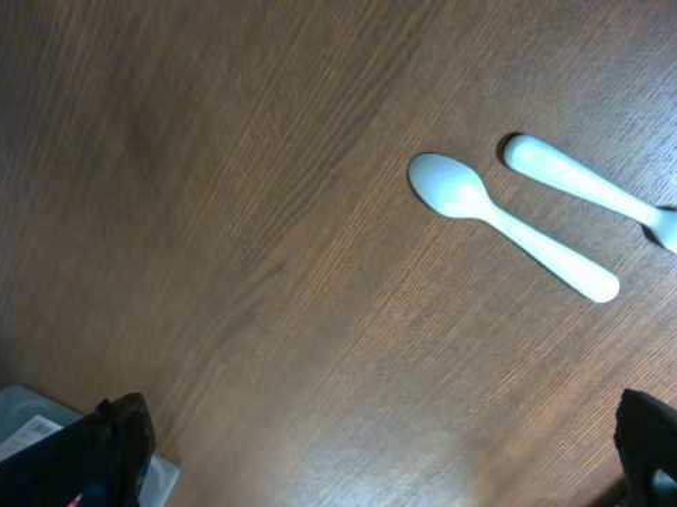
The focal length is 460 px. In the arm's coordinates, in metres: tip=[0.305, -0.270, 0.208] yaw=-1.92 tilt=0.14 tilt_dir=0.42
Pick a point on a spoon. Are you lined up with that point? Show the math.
Spoon: pixel (447, 183)
Where the gripper would land: (406, 199)
Error right in the image ≈ 0.024 m
Error up in the image ≈ 0.012 m
Image right, in the arm's axes = (cos(yaw), sin(yaw)) = (cos(-1.92), sin(-1.92)) = (-0.342, -0.940)
Image up, in the arm's axes = (-sin(yaw), cos(yaw)) = (0.940, -0.342)
Move = error right * image right + error up * image up = 0.024 * (-0.342, -0.940) + 0.012 * (0.940, -0.342) = (0.003, -0.027) m
Goal = tip + move = (0.305, -0.270) + (0.003, -0.027) = (0.308, -0.297) m
Distance to move = sqrt(0.003^2 + (-0.027)^2) = 0.027 m
Lined up (within 0.02 m)? 0.027 >= 0.02, so no
